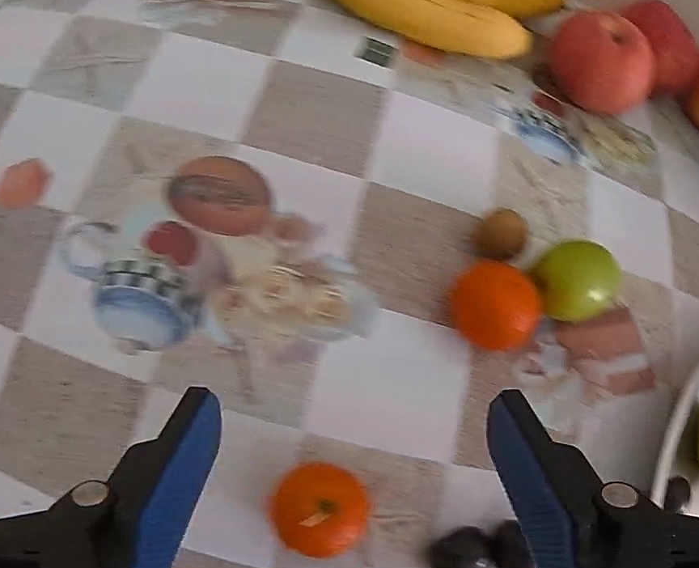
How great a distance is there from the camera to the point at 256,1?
0.273 m

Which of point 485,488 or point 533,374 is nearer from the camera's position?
point 485,488

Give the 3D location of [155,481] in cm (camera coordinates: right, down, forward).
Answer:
(-3.4, 3.5, 7.8)

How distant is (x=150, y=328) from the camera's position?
19.8cm

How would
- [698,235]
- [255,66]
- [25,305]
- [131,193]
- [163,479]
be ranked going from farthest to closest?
[698,235] > [255,66] > [131,193] > [25,305] > [163,479]

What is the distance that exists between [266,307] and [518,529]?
0.143 metres

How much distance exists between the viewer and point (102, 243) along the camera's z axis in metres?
0.205

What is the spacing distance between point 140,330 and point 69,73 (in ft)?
0.510

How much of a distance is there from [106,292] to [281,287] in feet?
0.257

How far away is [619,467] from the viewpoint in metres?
0.216

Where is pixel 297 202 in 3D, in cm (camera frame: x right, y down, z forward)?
(-2.4, -3.8, 23.0)

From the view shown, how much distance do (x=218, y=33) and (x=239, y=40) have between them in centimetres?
1.5

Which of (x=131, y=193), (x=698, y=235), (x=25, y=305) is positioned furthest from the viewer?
(x=698, y=235)

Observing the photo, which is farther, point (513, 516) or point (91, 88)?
point (91, 88)

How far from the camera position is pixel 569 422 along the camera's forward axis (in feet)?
0.721

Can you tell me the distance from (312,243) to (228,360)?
65 mm

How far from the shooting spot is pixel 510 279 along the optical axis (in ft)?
0.665

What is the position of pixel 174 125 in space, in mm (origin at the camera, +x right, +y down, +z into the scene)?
(-88, -79, 230)

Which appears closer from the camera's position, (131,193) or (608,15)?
(131,193)

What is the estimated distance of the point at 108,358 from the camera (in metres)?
0.190

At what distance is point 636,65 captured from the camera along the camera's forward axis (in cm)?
25.0

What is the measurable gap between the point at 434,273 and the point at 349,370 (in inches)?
2.41

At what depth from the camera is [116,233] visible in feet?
0.681
